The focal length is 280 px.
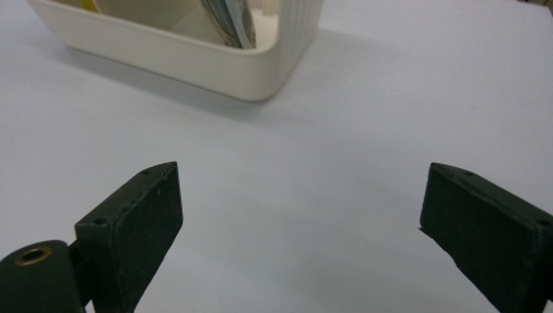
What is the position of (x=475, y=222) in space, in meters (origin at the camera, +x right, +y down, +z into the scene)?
(0.053, 0.018, 0.075)

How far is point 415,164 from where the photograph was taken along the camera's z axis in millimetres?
181

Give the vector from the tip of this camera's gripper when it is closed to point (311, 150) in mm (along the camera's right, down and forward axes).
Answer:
(14, -10, 74)

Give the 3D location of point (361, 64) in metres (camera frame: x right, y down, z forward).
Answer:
(0.074, -0.079, 0.243)

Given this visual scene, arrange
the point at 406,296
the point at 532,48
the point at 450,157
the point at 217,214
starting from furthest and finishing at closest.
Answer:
1. the point at 532,48
2. the point at 450,157
3. the point at 217,214
4. the point at 406,296

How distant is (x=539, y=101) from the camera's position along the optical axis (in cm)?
21.8

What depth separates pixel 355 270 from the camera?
141 millimetres

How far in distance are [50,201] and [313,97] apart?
0.184 meters

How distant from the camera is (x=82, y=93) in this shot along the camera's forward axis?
21.9 cm

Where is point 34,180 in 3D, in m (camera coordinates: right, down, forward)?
(-0.147, 0.015, 0.172)

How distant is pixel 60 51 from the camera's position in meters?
0.252

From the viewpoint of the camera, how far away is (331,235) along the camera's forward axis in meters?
0.152

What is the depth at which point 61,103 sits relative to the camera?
21.2cm

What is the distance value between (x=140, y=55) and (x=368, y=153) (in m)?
0.181

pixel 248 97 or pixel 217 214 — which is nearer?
pixel 217 214

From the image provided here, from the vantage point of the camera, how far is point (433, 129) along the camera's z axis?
200 millimetres

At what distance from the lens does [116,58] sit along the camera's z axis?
0.750 ft

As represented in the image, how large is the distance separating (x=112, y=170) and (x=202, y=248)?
8.1 centimetres

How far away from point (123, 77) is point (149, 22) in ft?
0.176

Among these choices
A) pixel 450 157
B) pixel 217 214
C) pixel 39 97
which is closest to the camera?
pixel 217 214

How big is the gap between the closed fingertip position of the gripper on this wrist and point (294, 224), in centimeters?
5.3

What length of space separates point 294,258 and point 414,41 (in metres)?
0.236

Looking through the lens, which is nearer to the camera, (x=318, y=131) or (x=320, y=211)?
(x=320, y=211)

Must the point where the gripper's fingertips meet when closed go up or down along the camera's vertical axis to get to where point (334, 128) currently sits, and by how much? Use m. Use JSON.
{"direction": "up", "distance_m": 0.026}

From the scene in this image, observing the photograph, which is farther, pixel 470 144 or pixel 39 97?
pixel 39 97

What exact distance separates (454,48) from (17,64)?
1.267 feet

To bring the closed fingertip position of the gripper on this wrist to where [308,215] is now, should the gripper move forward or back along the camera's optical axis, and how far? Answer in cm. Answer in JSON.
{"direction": "forward", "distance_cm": 4.7}
